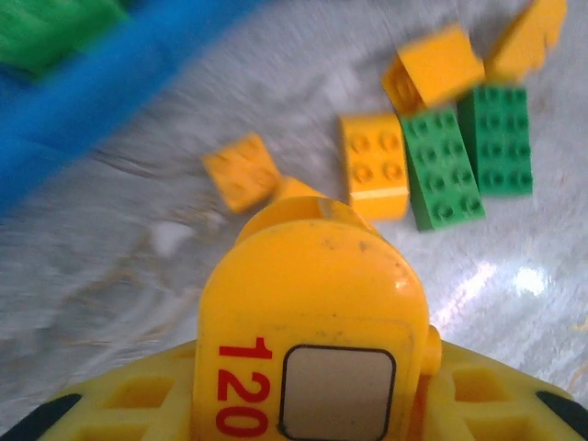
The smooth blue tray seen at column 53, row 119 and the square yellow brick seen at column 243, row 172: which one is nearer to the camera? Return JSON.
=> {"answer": "smooth blue tray"}
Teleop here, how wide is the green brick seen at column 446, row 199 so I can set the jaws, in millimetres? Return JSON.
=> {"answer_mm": 33}
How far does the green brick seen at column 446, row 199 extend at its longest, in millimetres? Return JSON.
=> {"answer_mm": 62}
